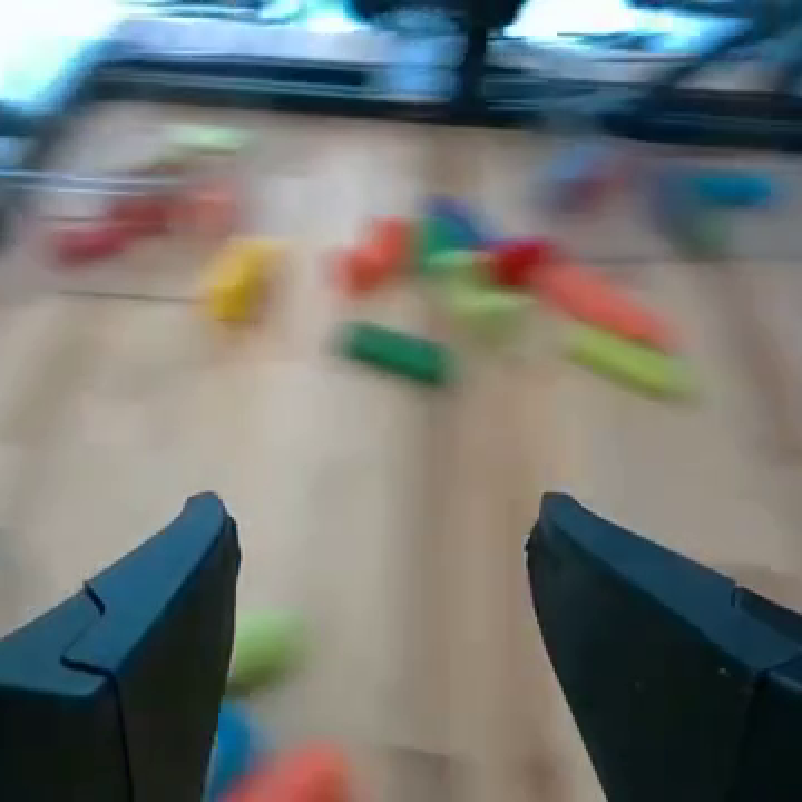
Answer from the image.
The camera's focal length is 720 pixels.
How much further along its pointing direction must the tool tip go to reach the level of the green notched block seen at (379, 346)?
Approx. 35.5cm.
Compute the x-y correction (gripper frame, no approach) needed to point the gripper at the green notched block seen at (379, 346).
Right by 3.0cm; down by 6.7cm.
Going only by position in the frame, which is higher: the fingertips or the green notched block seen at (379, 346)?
The green notched block seen at (379, 346).
